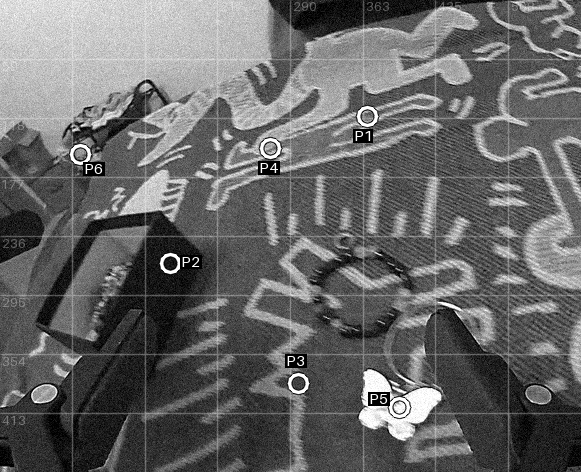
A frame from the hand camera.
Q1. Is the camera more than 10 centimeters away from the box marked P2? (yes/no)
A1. yes

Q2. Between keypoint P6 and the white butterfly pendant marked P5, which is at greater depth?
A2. keypoint P6

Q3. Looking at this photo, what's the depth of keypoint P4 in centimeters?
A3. 38.4 centimeters

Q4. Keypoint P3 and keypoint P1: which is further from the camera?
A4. keypoint P1

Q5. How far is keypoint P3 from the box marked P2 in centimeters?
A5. 13.9 centimeters

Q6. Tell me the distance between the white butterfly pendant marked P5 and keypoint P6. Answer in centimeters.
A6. 232.1 centimeters

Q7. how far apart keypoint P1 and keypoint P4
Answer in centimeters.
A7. 10.3 centimeters

